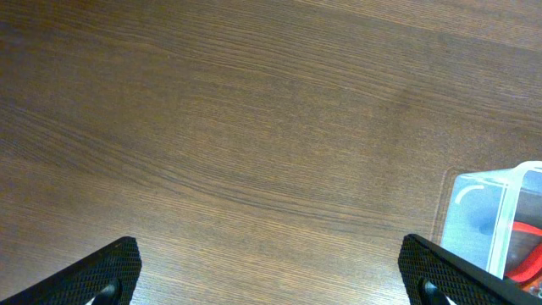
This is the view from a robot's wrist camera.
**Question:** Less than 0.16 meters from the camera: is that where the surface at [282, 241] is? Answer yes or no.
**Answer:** no

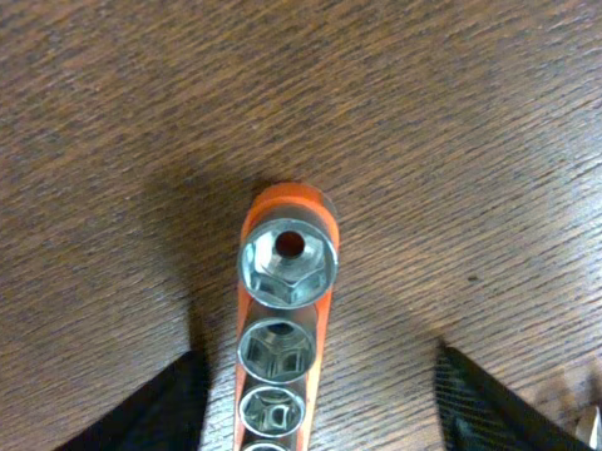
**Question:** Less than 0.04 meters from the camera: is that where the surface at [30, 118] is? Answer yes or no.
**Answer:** no

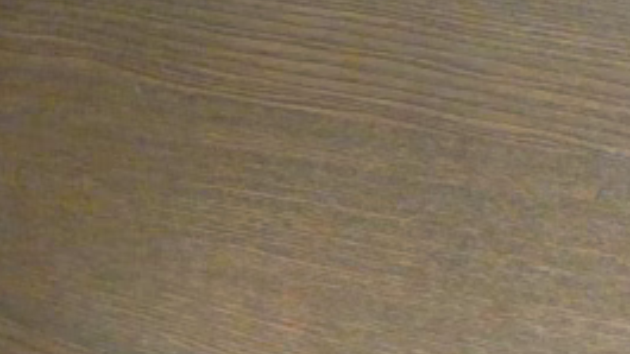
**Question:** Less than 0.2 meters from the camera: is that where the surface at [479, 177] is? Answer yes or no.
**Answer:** no

